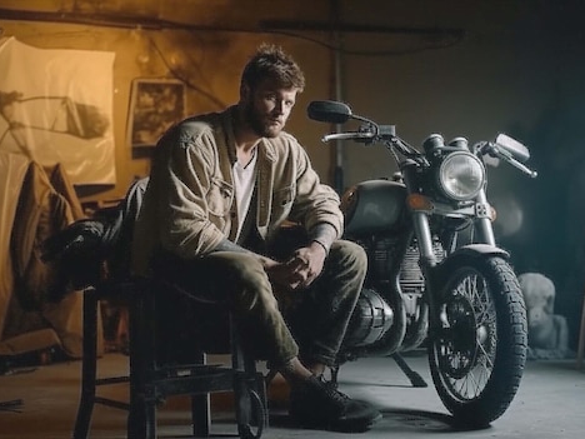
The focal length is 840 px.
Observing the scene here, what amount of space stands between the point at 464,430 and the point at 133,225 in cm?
131

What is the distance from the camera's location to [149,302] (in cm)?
238

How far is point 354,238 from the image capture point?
3.42 meters

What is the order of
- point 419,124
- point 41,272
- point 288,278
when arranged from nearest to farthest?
point 288,278
point 41,272
point 419,124

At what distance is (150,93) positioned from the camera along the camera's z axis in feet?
19.7

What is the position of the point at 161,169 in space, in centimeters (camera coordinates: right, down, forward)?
(-39, -15, 253)

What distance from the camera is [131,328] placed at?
7.83 feet

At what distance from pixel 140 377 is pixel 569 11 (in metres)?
5.01

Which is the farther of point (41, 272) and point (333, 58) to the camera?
point (333, 58)

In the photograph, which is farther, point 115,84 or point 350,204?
point 115,84

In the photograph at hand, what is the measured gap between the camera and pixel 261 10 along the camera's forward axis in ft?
20.2

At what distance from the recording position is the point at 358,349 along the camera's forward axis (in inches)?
126

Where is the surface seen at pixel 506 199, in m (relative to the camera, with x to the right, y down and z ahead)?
(1.53, -0.14, 6.08)

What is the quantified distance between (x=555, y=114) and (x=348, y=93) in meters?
1.51

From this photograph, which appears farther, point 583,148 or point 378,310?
point 583,148

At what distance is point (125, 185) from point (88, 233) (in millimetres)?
3430

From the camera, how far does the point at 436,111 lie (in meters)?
6.20

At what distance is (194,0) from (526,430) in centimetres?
426

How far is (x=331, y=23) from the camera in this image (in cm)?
617

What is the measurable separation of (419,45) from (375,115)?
24.6 inches

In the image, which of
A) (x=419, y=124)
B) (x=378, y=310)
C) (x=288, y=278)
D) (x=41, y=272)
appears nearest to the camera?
(x=288, y=278)

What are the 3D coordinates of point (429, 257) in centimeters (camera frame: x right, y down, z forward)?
(50, 14, 310)

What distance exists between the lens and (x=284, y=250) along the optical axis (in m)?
2.91
